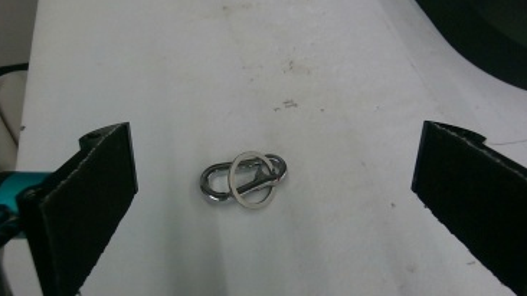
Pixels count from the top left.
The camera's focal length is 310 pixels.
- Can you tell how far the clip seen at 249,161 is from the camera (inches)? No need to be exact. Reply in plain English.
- The clip seen at 249,161 is at a depth of 7 in.
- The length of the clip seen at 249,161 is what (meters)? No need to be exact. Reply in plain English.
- Based on the photo, the length of the clip seen at 249,161 is estimated at 0.04 m.
